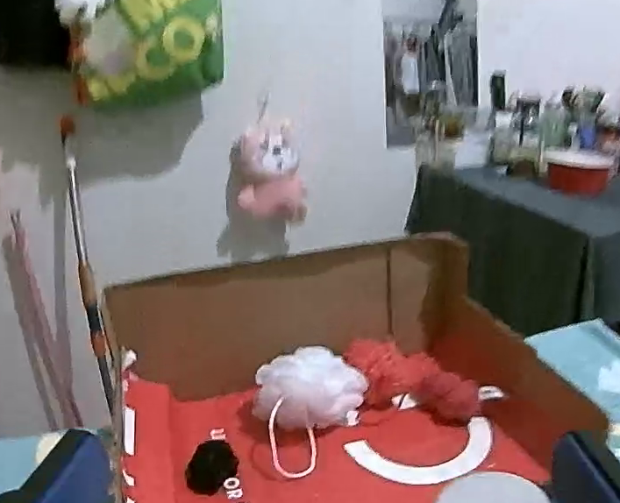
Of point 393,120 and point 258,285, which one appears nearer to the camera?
point 258,285

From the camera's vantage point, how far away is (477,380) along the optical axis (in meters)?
0.51

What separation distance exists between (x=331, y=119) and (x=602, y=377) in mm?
991

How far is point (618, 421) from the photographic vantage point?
430mm

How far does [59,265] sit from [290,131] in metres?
0.67

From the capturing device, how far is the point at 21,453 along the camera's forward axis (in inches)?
17.32

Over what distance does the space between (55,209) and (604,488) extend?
1.33m

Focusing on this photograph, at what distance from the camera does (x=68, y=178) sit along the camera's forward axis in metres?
1.13

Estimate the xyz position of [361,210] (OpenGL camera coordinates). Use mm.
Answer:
(138, 109, -1435)

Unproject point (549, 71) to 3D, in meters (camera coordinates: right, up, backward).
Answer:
(0.722, 0.558, -1.461)

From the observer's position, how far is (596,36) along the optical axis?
1.47 m

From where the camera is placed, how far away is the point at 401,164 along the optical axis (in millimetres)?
1425

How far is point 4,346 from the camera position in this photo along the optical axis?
1263 millimetres

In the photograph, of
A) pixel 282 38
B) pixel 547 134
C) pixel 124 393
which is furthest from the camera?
pixel 547 134

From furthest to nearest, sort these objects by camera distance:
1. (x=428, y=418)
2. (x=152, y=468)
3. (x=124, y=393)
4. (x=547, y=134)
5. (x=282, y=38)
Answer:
1. (x=547, y=134)
2. (x=282, y=38)
3. (x=428, y=418)
4. (x=124, y=393)
5. (x=152, y=468)

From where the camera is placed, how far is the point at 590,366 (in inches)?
20.60

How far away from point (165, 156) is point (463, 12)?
0.88 meters

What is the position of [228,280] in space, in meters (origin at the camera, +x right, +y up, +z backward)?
(-0.075, -0.027, -0.490)

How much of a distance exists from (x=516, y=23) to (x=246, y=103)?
0.82m

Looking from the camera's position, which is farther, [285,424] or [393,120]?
[393,120]

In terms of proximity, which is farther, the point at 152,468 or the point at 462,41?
the point at 462,41

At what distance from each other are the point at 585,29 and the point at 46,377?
6.297 ft

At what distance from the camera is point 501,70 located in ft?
4.65
